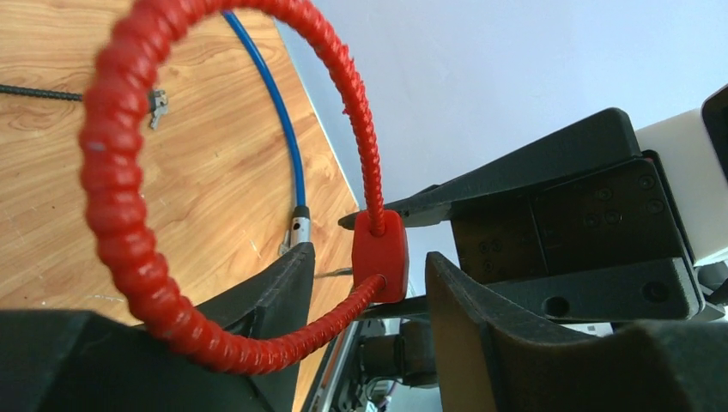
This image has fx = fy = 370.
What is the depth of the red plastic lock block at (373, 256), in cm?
13.9
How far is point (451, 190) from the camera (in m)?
0.158
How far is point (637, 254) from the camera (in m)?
0.145
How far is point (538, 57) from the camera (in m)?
0.599
